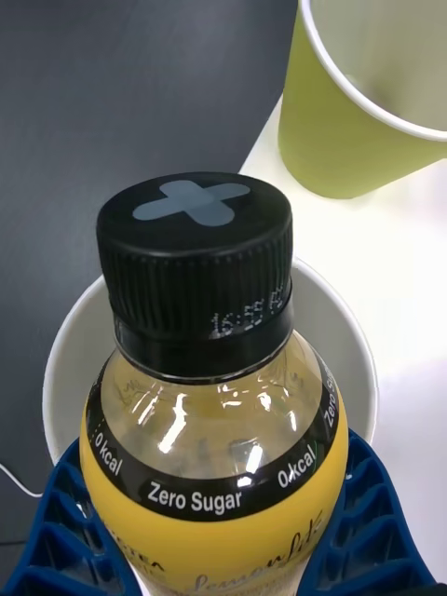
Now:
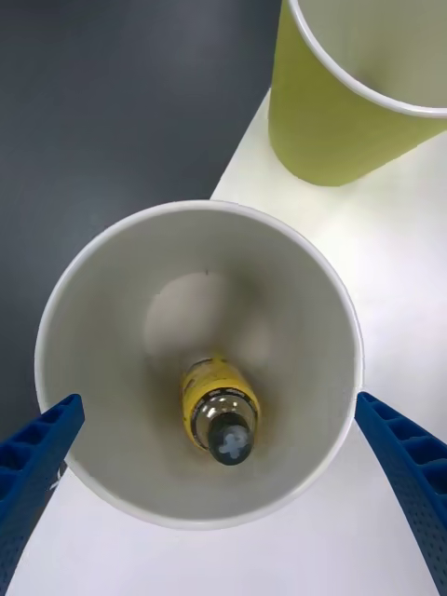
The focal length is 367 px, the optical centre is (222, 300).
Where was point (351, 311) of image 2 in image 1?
[360, 342]
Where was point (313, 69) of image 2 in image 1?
[327, 91]
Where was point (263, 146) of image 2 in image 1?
[272, 157]
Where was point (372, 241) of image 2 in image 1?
[381, 255]
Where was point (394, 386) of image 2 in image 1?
[400, 402]
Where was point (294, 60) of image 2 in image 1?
[308, 79]
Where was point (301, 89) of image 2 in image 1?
[314, 108]
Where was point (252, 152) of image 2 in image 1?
[262, 162]
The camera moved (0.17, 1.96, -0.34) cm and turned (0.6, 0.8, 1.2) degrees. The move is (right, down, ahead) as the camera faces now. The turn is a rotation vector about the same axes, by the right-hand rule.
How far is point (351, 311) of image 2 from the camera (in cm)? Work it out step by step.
In image 1: (360, 342)
Lens distortion: small
Corrected for the turn = (360, 342) rotated by (-0.6, -0.8, -1.2) degrees = (355, 343)
Shift in y = 343 - 311 = 32 px
Pixels from centre = 343 - 300 = 43 px
Depth = (focal length * move down - pixels from centre * move ahead) / shift = (367 * 1.96 - 43 * (-0.34)) / 32 = (719.32 - (-14.62)) / 32 = 733.94 / 32 = 22.9 cm
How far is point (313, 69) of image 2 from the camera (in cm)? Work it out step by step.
In image 1: (327, 91)
Lens distortion: small
Corrected for the turn = (327, 91) rotated by (-0.6, -0.8, -1.2) degrees = (317, 95)
Shift in y = 95 - 69 = 26 px
Pixels from centre = 95 - 300 = -205 px
Depth = (focal length * move down - pixels from centre * move ahead) / shift = (367 * 1.96 - (-205) * (-0.34)) / 26 = (719.32 - 69.7) / 26 = 649.62 / 26 = 25.0 cm
